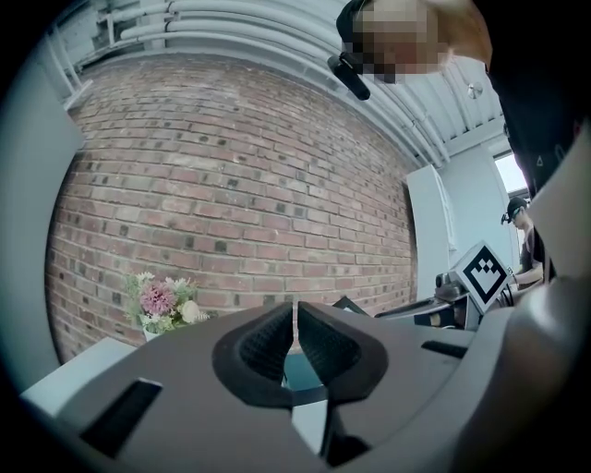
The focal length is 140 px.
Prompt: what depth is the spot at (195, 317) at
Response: From the viewpoint of this photo, the spot at (195, 317) is 8.9 inches away.

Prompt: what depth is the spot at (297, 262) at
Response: From the viewpoint of this photo, the spot at (297, 262) is 22.1 inches away.

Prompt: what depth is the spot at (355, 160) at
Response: From the viewpoint of this photo, the spot at (355, 160) is 33.6 inches away.

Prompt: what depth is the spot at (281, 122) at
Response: From the viewpoint of this photo, the spot at (281, 122) is 25.1 inches away.

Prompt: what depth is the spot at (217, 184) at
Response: From the viewpoint of this photo, the spot at (217, 184) is 18.3 inches away.

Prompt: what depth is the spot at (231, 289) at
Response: From the viewpoint of this photo, the spot at (231, 289) is 17.2 inches away.

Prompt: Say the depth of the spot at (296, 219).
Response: From the viewpoint of this photo, the spot at (296, 219) is 23.1 inches away.

